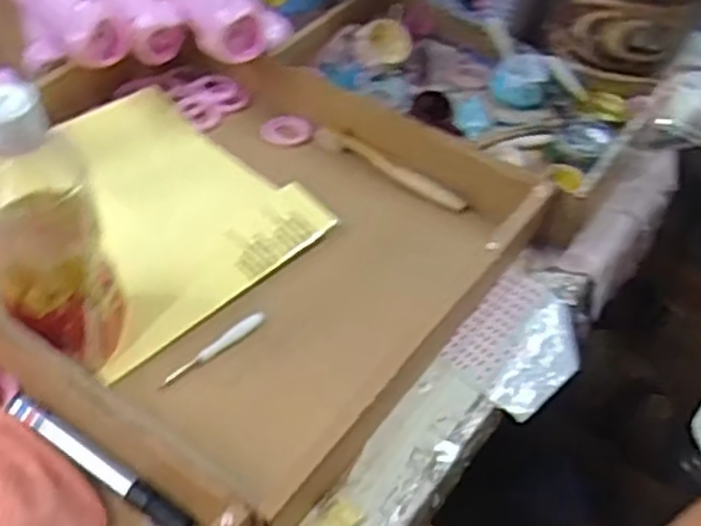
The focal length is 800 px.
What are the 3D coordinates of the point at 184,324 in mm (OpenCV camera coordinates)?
(-112, 42, 530)

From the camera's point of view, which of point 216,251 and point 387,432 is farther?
point 216,251

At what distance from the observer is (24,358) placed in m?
0.450

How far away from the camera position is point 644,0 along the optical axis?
0.697 m

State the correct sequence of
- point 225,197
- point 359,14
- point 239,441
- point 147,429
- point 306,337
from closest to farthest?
point 147,429, point 239,441, point 306,337, point 225,197, point 359,14

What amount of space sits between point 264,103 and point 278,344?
26.3 cm

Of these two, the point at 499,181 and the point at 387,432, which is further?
the point at 499,181

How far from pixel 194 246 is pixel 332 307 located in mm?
112

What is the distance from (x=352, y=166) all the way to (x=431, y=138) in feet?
0.223

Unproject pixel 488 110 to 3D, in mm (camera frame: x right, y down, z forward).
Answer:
(121, -134, 744)

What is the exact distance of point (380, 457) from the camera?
490 millimetres

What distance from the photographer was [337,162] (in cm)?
67.4

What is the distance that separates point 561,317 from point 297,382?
0.201 m

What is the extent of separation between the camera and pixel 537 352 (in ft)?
1.847

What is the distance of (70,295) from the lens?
447 millimetres

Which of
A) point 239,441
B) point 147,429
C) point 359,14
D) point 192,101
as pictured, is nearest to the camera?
point 147,429

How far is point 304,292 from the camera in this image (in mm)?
553

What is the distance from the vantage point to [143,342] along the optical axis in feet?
1.694

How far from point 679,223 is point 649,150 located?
0.342 meters

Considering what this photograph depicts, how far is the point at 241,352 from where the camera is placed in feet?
1.698

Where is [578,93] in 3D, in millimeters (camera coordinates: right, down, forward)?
(199, -147, 747)

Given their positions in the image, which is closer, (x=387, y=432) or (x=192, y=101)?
(x=387, y=432)

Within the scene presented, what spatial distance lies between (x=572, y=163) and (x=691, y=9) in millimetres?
174
